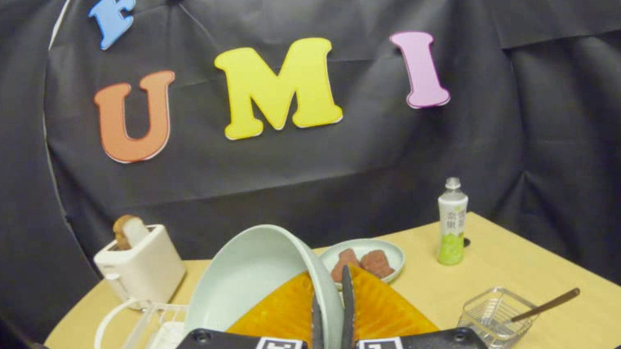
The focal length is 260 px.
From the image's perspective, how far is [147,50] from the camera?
609 mm

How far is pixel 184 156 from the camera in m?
0.682

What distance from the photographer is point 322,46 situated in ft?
2.204

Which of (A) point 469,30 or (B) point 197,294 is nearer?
(B) point 197,294

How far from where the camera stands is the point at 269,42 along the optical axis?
0.655 m

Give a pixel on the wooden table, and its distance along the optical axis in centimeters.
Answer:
[524,271], 34.9 centimeters

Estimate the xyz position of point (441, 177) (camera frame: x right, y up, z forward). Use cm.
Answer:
(42.0, -1.4, 77.1)

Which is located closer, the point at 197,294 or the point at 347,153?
the point at 197,294

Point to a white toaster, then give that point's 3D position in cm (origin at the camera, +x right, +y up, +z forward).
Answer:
(142, 264), at (-33.6, -20.5, 40.7)

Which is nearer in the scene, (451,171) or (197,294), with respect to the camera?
(197,294)

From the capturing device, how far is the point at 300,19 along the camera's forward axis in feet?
2.129

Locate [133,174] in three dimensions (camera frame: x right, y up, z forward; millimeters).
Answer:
(-546, -9, 671)

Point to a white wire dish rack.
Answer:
(136, 340)

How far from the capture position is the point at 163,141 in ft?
2.191

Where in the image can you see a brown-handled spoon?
(547,305)

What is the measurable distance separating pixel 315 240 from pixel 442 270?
15.34 inches

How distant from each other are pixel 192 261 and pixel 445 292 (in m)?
0.659

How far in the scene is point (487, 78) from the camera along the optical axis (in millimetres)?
722

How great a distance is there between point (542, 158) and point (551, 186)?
127 mm

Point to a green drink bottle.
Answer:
(452, 223)

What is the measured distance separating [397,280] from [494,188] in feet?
2.064

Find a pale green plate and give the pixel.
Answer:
[250,271]

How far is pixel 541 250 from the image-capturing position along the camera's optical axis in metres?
0.384
